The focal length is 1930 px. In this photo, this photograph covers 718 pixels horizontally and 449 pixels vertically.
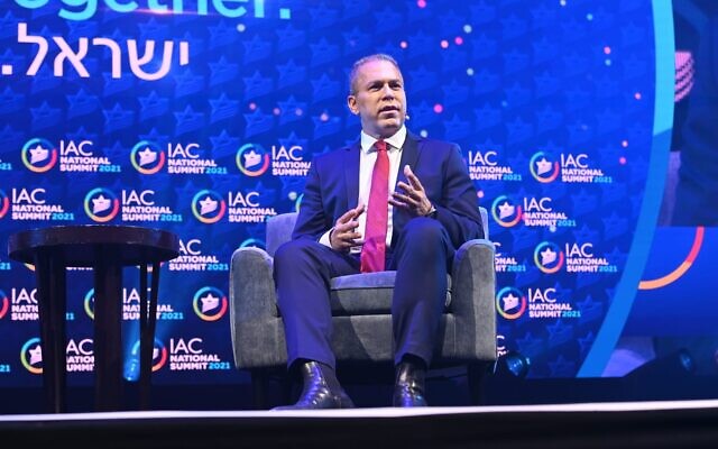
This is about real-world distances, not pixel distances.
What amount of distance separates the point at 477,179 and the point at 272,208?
0.96 m

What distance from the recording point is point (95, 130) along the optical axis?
837cm

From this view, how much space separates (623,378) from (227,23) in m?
2.42

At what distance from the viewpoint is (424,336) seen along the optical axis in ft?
17.3

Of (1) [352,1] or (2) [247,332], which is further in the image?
(1) [352,1]

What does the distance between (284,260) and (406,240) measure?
14.1 inches

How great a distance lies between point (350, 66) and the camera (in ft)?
28.8

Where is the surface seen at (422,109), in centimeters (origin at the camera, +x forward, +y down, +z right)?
(881, -53, 29)

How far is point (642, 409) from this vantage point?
173cm

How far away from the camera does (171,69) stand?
28.2 feet

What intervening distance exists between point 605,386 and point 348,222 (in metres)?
3.27

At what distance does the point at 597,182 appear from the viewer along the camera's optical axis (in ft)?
29.5

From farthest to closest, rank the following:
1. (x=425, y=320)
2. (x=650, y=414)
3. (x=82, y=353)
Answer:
(x=82, y=353), (x=425, y=320), (x=650, y=414)

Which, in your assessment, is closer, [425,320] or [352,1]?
[425,320]

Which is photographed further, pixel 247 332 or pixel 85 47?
pixel 85 47

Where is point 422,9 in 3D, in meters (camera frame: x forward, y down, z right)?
(8.94, -1.00, 0.29)

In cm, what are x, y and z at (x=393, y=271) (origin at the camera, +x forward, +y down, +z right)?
(593, 14, 11)

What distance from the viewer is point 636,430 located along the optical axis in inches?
68.1

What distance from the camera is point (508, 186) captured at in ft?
29.0

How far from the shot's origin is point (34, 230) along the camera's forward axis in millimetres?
5789

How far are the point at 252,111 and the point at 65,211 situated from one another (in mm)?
984

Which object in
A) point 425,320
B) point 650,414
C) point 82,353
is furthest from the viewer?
point 82,353

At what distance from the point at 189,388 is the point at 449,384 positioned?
3.76 feet
